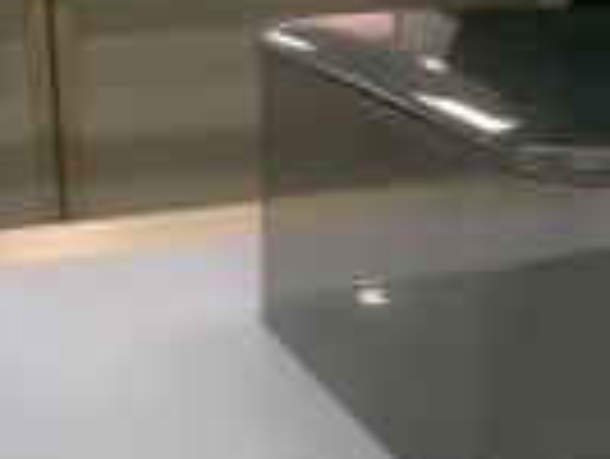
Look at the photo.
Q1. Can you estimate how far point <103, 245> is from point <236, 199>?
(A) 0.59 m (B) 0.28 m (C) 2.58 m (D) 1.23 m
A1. D

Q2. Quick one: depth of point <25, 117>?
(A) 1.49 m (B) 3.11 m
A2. A

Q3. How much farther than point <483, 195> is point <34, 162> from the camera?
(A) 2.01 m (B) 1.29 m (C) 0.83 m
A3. B

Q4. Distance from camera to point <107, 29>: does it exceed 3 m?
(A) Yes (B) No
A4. B

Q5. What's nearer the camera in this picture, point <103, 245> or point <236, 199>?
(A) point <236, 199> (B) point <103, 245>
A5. B

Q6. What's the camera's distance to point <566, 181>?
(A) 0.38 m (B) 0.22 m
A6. B

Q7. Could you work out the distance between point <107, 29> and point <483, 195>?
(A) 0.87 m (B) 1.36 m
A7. B

